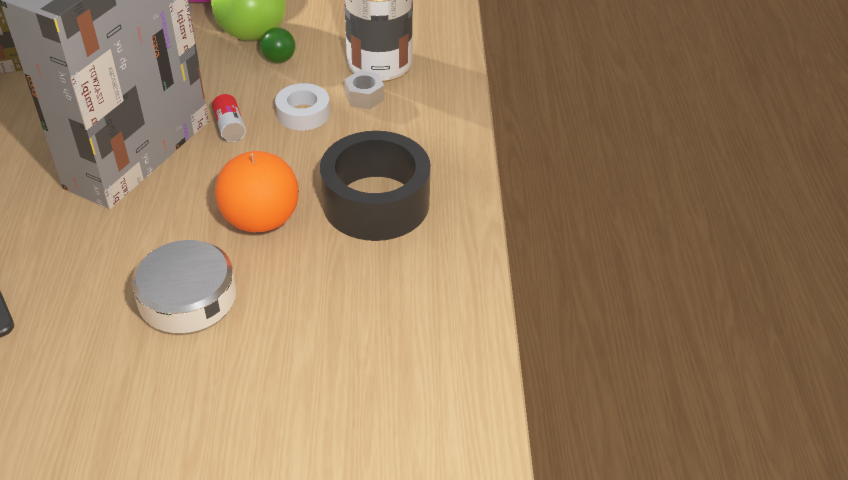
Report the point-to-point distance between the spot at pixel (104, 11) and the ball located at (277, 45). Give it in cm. approx. 27.2 cm
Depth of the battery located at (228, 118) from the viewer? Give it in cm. approx. 98.2 cm
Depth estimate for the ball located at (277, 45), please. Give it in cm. approx. 106.6 cm
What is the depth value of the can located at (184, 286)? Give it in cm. approx. 80.9 cm
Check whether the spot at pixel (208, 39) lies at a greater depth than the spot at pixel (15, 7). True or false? true
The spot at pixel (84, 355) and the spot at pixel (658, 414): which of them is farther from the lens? the spot at pixel (658, 414)
